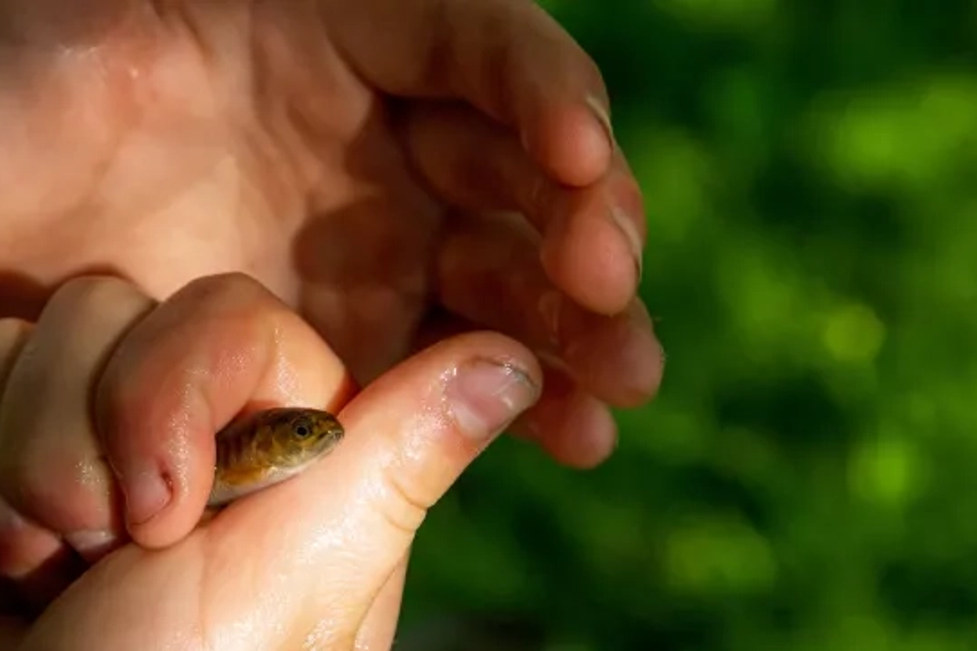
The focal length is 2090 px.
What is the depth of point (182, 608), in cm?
30.5
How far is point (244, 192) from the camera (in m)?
0.362
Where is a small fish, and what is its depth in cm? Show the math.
Pixel: (271, 449)
Edges: (213, 478), (336, 417)
Apparent size = sqrt((336 - 213)^2 + (478 - 417)^2) = 137 px
Real size ≈ 2.0 cm
Depth = focal length * real size / apparent size = 2090 * 2.0 / 137 = 30.5 cm
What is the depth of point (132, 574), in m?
0.310
